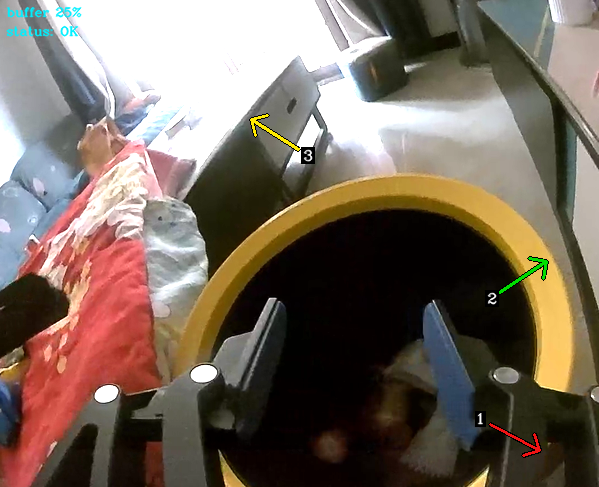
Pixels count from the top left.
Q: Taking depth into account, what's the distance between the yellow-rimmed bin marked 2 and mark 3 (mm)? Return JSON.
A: {"answer_mm": 978}
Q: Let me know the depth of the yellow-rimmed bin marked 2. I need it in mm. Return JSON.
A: {"answer_mm": 150}
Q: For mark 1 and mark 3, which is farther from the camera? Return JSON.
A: {"answer": "mark 3"}
